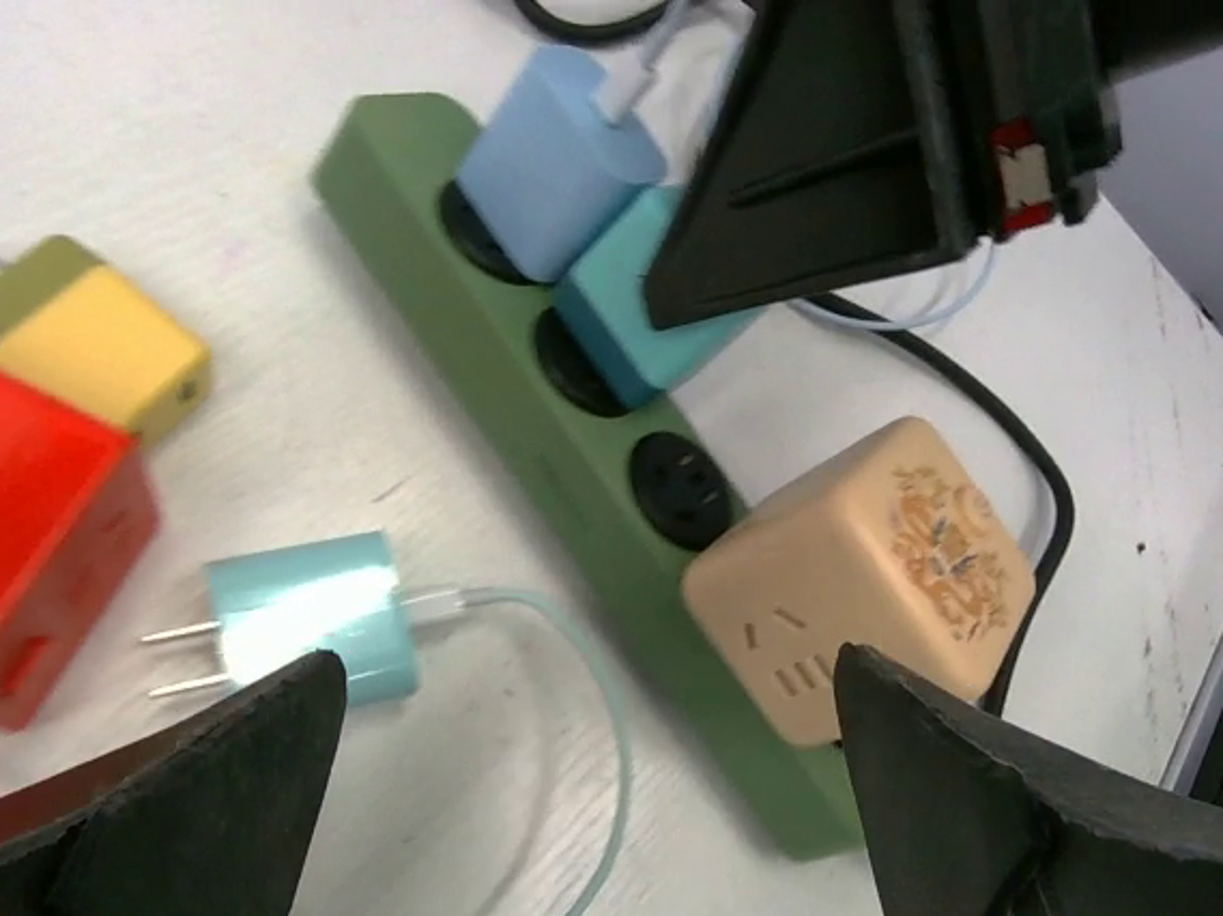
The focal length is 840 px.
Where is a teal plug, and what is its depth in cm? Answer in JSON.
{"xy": [286, 603], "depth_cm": 19.5}
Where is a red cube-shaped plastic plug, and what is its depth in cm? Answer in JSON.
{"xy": [48, 514], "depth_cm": 15.3}
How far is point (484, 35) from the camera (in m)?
0.304
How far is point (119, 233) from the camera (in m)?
0.231
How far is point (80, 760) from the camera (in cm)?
19.2
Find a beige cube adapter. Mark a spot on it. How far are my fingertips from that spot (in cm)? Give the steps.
Where the fingertips would meet: pixel (590, 661), depth ≈ 14.8 cm
Beige cube adapter: pixel (884, 553), depth ≈ 17.6 cm
Forward = object depth − fingertip depth = 17.6 − 14.8 = 2.8 cm
Right of the fingertips ≈ 6.0 cm
Down from the fingertips ≈ -1.8 cm
Straight-line distance = √(forward² + right² + down²) = √(2.8² + 6.0² + (-1.8)²) = 6.9 cm
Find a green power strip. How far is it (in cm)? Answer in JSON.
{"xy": [392, 160], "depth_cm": 22.1}
